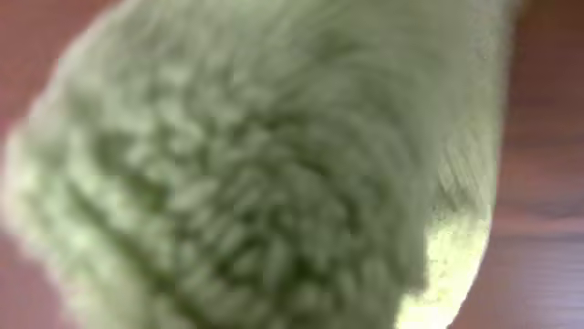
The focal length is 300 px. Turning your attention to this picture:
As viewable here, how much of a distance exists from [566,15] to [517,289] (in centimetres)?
13.1

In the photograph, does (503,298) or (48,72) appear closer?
(48,72)

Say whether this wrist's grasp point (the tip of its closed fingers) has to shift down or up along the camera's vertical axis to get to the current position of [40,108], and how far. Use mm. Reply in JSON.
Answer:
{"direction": "up", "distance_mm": 60}

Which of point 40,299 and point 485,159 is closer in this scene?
point 485,159

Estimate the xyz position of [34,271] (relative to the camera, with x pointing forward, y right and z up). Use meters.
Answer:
(0.160, -0.139, -0.059)

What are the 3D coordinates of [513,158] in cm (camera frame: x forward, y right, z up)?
(13.7, 10.5, 0.2)

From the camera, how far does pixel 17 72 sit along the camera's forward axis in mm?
134

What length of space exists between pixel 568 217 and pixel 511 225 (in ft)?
0.09

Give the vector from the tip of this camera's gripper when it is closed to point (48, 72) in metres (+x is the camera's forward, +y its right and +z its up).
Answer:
(0.038, -0.109, 0.076)

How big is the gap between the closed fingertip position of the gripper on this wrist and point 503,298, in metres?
0.14

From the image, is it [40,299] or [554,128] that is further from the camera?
[40,299]

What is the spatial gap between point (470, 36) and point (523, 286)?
0.13 metres

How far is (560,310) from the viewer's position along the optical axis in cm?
15.7

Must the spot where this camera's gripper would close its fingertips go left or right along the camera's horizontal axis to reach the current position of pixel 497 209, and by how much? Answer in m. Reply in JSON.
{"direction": "right", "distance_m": 0.102}

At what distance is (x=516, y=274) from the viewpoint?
0.15 meters

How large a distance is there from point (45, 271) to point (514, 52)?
255 millimetres

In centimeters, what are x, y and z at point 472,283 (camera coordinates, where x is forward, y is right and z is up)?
(15.5, 9.6, -6.3)

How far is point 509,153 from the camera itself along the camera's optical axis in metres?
0.14

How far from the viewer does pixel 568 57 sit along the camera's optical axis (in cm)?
12.5

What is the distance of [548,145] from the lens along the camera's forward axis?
13.5 centimetres

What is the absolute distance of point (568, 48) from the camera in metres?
0.12

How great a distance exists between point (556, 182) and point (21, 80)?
0.25m

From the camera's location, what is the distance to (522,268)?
5.96 inches

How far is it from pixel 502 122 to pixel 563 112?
26 millimetres

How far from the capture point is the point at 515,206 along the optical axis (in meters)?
0.14
